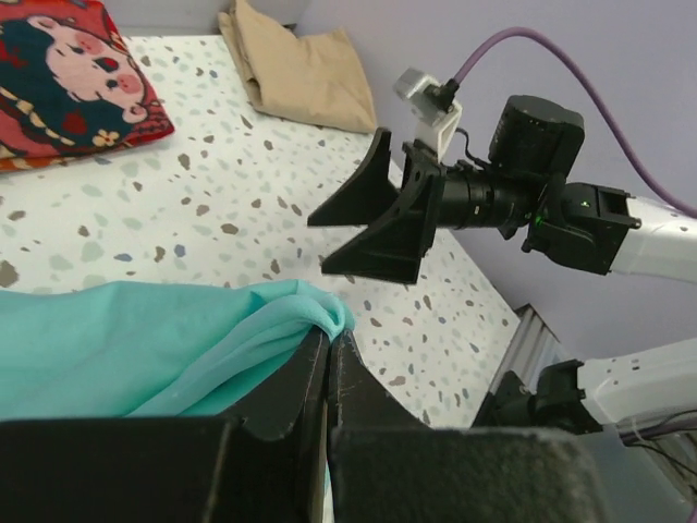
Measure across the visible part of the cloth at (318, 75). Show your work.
Actual span ≈ 25.0 cm
Edges: (230, 49), (371, 92)
Span in pixels = √((371 - 230)² + (92 - 49)²) = 147 px
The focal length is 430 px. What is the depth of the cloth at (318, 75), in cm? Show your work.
Distance = focal length × actual span / span in pixels = 430 × 25.0 / 147 = 73.1 cm
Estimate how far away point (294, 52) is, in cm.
74.0
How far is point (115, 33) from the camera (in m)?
0.483
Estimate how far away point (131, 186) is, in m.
0.456
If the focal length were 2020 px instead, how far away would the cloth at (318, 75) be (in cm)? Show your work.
Distance = focal length × actual span / span in pixels = 2020 × 25.0 / 147 = 343.5 cm
